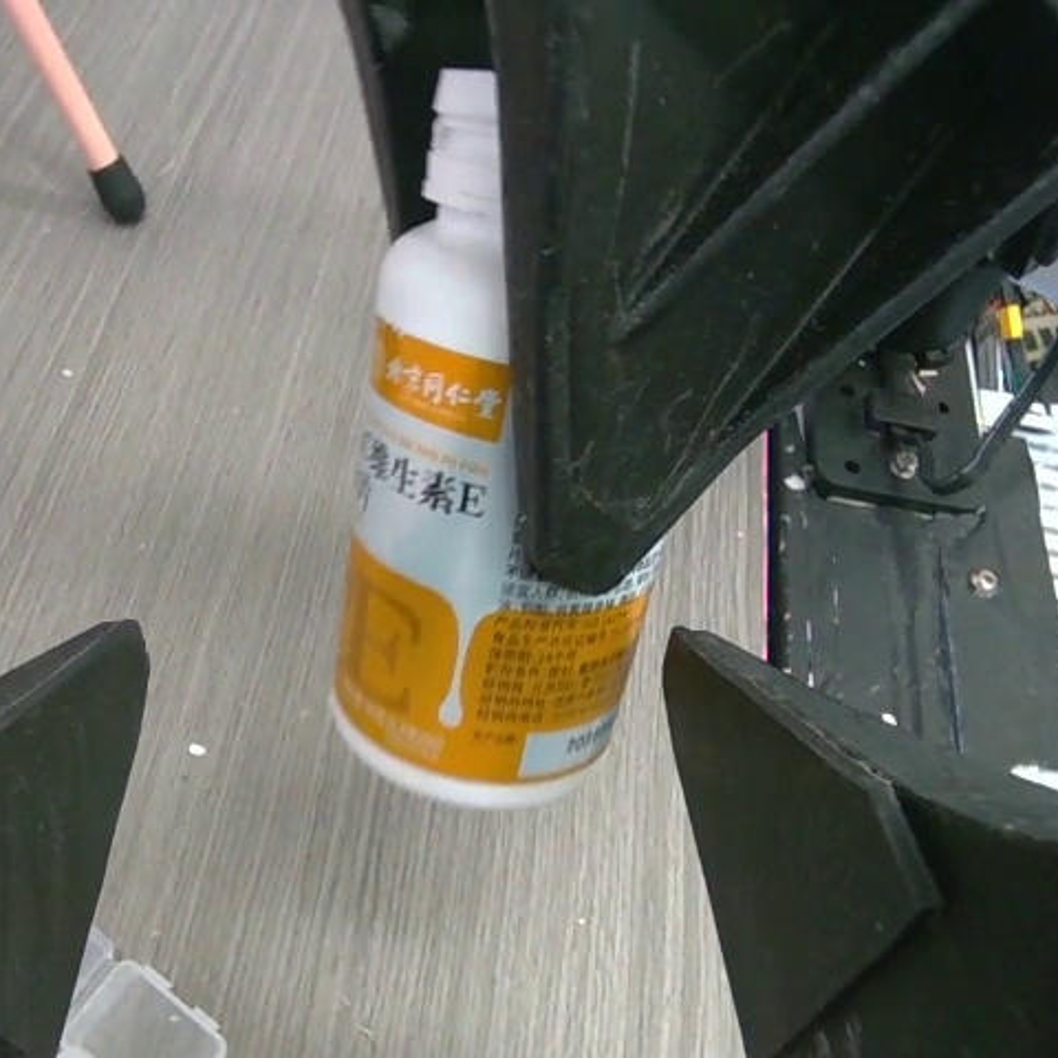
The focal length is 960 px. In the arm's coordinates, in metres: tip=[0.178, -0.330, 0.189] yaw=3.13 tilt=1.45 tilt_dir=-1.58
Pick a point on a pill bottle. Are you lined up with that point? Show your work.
Pill bottle: at (481, 655)
Going straight down, the gripper lands at: (400, 648)
Offset right in the picture ≈ 0.012 m
Offset up in the picture ≈ -0.007 m
Picture right, in the arm's axes = (cos(yaw), sin(yaw)) = (cos(3.13), sin(3.13)) = (-1.000, 0.012)
Picture up, in the arm's axes = (-sin(yaw), cos(yaw)) = (-0.012, -1.000)
Move = offset right · picture right + offset up · picture up = 0.012 · (-1.000, 0.012) + (-0.007) · (-0.012, -1.000) = (-0.012, 0.007) m
Target = tip + move = (0.178, -0.330) + (-0.012, 0.007) = (0.166, -0.323) m
Length of the move = √((-0.012)² + 0.007²) = 0.014 m
Lined up (within 0.02 m)? 0.014 < 0.02, so yes
